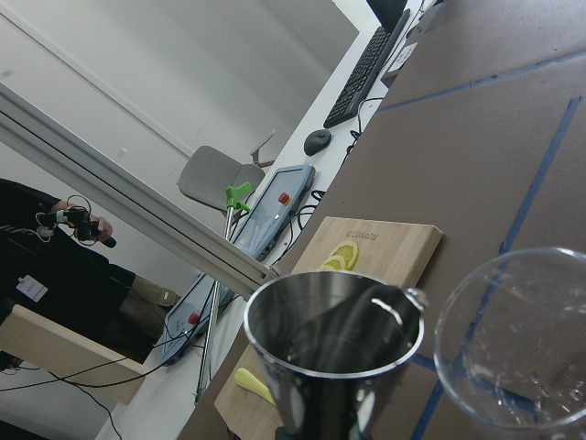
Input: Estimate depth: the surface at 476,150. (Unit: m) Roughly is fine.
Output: Roughly 0.52 m.
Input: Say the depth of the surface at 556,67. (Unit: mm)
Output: Close to 498 mm.
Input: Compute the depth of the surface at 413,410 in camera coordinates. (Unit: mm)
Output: It's 380 mm away.
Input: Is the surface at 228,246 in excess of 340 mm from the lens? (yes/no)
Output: Yes
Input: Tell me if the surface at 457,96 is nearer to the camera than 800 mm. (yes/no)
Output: Yes
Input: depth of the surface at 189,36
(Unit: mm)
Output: I'd estimate 2539 mm.
